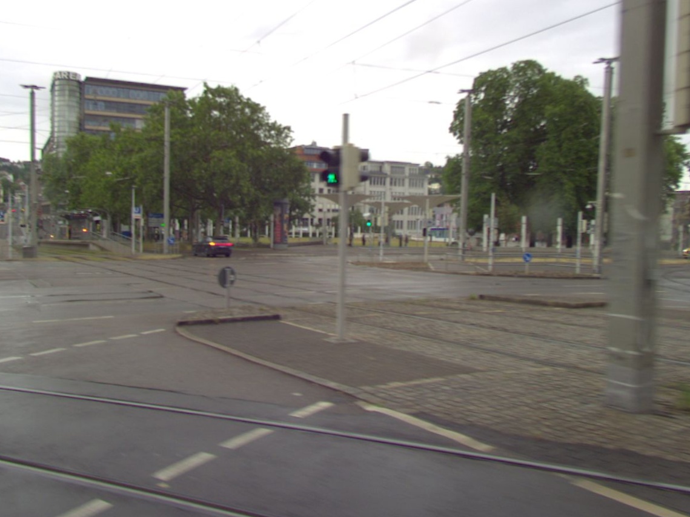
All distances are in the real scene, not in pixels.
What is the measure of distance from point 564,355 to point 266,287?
42.8ft

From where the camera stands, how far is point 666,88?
4.91 meters

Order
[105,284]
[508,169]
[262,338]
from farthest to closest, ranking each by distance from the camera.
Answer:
[508,169], [105,284], [262,338]

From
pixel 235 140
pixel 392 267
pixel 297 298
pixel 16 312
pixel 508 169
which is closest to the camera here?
pixel 16 312

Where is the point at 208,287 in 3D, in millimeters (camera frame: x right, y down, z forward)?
(-4564, 938, 19822)

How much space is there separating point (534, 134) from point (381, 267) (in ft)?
166

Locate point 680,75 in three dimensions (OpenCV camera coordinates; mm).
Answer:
(2592, -1386, 4946)

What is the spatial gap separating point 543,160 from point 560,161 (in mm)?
1961

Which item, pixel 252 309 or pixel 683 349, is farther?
pixel 252 309

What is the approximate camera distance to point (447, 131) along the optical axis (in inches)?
3125

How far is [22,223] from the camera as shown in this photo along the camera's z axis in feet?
134

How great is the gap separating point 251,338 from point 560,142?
70.9 metres

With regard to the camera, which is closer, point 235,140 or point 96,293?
point 96,293

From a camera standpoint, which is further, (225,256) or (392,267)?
(225,256)

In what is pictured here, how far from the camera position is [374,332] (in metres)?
9.71

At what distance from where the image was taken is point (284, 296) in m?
16.9

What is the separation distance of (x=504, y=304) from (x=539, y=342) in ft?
19.6

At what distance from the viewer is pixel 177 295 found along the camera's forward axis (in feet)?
55.7

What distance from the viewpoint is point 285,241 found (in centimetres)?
5675

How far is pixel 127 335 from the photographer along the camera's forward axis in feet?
31.0

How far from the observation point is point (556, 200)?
72.8m

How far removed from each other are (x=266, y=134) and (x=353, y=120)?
169 ft

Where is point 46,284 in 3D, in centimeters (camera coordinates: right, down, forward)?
(-1039, 89, 2020)
